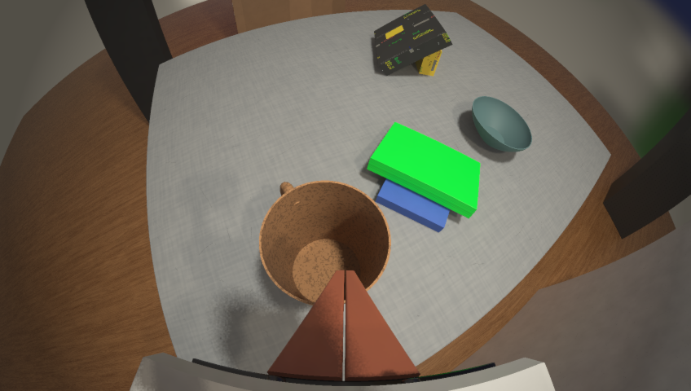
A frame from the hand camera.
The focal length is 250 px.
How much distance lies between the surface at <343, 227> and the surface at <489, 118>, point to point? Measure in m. About 0.368 metres
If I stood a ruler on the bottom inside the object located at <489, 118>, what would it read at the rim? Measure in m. About 0.045 metres
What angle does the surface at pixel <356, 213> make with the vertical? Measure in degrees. About 2°
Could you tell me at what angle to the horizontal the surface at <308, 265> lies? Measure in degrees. About 0°
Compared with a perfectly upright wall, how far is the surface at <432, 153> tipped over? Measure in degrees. About 78°
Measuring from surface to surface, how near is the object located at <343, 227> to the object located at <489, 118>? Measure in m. About 0.268 metres
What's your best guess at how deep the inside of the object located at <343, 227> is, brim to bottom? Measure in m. About 0.116 metres
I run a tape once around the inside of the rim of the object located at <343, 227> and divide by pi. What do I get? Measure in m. About 0.088 metres
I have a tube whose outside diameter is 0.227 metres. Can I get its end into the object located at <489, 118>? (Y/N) N
